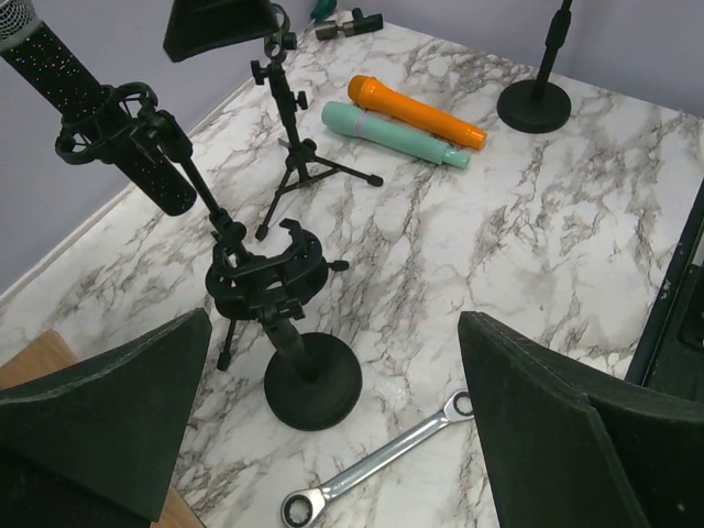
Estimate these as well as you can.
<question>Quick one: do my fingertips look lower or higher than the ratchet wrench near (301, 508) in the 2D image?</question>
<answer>higher</answer>
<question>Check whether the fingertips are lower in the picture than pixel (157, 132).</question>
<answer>yes</answer>
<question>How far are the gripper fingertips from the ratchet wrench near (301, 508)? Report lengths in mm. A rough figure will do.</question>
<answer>approximately 354 millimeters</answer>
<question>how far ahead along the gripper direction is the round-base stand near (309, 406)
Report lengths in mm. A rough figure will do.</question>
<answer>approximately 102 millimeters</answer>
